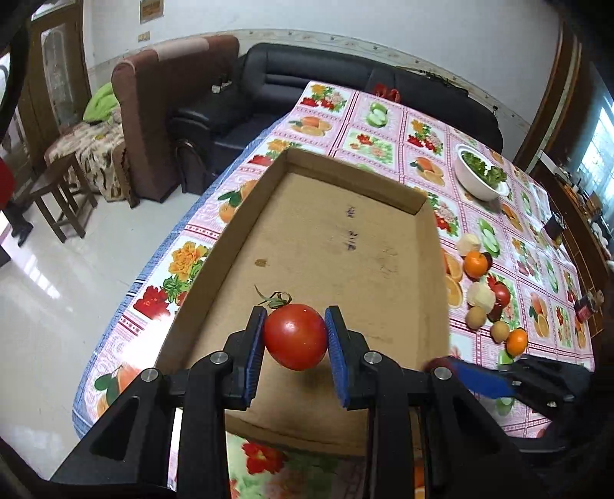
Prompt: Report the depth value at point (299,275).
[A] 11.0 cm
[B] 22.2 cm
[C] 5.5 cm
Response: B

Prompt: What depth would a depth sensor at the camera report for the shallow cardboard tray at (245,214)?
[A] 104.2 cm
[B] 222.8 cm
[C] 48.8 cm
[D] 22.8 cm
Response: D

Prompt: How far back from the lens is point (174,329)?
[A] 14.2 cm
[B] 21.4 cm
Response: A

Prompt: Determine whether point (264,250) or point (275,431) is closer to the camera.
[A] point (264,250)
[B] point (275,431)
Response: B

